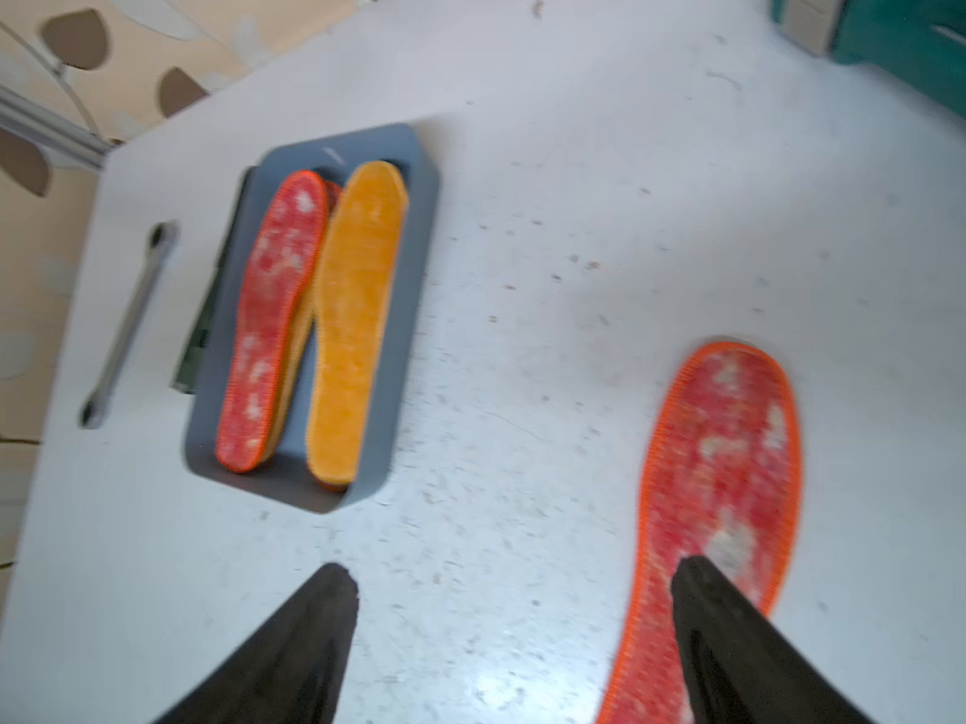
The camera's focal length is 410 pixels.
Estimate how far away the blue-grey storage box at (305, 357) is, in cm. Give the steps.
Real span ≈ 29.0 cm
Endpoints: (277, 500), (352, 132)
Span in pixels = √((352 − 277)² + (500 − 132)²) = 376 px
Distance from the camera = focal length × real span ÷ span in pixels = 410 × 29.0 ÷ 376 = 31.6 cm
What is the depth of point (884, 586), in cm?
18.8
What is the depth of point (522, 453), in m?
0.270
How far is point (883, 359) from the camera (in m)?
0.206
